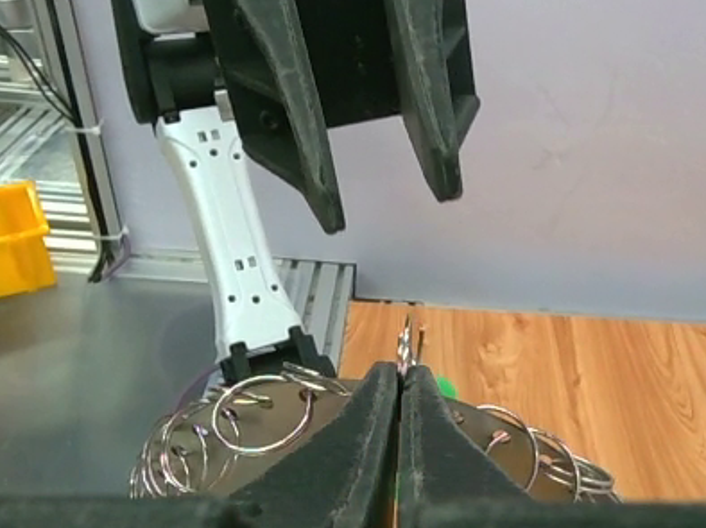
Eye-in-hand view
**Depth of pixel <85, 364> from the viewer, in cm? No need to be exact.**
75 cm.

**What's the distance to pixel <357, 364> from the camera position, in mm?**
754 mm.

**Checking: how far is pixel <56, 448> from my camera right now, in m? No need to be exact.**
0.66 m.

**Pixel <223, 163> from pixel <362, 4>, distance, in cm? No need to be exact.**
37 cm.

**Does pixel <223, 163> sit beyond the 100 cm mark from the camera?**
No.

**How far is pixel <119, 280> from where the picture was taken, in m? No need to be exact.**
0.87 m.

